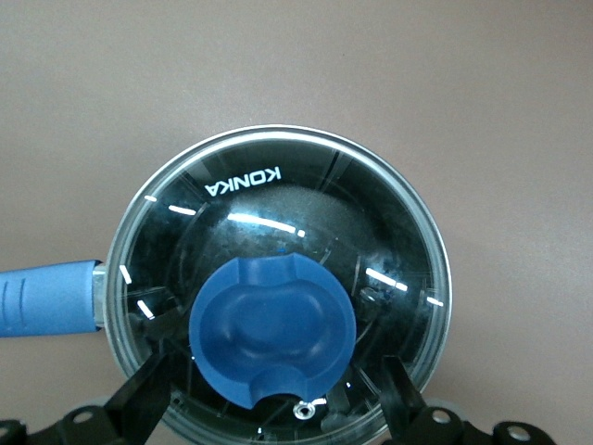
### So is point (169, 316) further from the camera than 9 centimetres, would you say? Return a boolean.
true

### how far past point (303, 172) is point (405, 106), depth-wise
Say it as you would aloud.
eight centimetres

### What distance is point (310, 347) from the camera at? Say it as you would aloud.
fourteen centimetres

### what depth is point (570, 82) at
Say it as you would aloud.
twenty-six centimetres

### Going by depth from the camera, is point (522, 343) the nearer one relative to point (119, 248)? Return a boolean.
false

